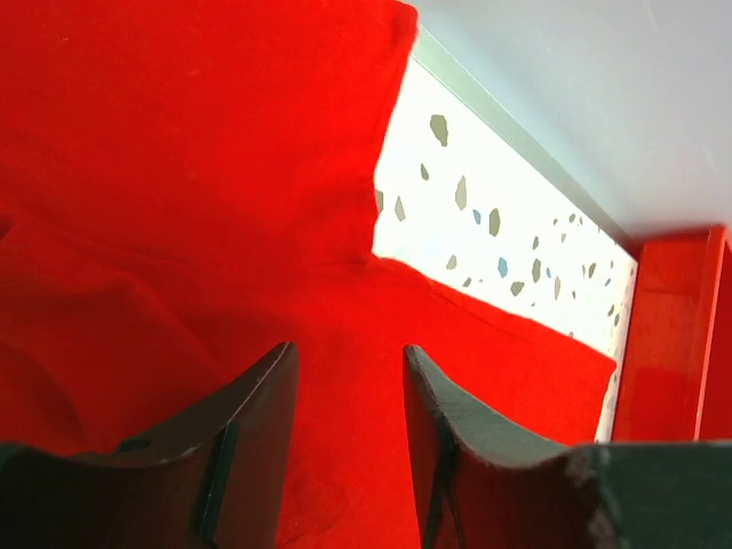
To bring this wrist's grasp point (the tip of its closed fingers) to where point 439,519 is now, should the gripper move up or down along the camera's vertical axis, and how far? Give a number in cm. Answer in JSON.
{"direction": "down", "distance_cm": 1.7}

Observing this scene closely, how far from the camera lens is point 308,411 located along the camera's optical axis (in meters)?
0.20

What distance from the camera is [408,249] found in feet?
0.78

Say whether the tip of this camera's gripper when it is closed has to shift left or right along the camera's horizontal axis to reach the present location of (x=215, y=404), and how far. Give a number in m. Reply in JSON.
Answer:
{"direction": "left", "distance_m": 0.025}

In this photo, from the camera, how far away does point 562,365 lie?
1.234 feet

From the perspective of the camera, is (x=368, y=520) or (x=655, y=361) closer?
(x=368, y=520)

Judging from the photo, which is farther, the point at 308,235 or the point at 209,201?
the point at 308,235

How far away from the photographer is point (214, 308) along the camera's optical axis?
164mm

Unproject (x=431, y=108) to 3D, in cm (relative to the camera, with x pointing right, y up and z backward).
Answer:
(3.2, 9.3, -24.3)

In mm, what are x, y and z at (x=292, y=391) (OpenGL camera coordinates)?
(-25, -35, -137)

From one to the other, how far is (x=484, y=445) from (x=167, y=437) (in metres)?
0.05

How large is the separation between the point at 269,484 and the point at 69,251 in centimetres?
9.1

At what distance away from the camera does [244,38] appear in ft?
0.54

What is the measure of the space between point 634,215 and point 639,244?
60mm

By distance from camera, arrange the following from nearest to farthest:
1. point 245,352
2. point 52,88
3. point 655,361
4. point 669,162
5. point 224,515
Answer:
point 224,515 < point 52,88 < point 245,352 < point 669,162 < point 655,361

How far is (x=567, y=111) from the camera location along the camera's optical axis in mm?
317

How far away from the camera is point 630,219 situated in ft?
1.58

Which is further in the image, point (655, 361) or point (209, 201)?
point (655, 361)

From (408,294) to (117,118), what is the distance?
0.15 meters

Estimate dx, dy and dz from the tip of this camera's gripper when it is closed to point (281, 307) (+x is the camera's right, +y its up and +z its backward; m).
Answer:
(-0.029, 0.013, -0.035)

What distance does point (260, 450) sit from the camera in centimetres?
9.5

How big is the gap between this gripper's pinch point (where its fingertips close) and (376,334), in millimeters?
75

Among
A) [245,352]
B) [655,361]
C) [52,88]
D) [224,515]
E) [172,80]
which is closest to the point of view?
[224,515]

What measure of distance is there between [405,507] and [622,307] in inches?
14.19

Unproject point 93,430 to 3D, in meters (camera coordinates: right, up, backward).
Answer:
(-0.087, -0.047, -0.136)

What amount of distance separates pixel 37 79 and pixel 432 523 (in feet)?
0.50

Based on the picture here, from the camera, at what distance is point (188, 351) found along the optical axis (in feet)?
0.50
